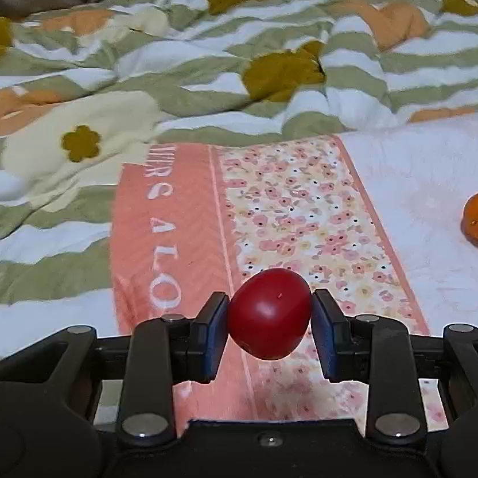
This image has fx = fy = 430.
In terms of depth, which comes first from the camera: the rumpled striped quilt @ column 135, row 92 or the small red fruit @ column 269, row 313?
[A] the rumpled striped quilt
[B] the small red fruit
[B]

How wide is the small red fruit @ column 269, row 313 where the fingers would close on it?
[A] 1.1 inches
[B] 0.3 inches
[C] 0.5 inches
[A]

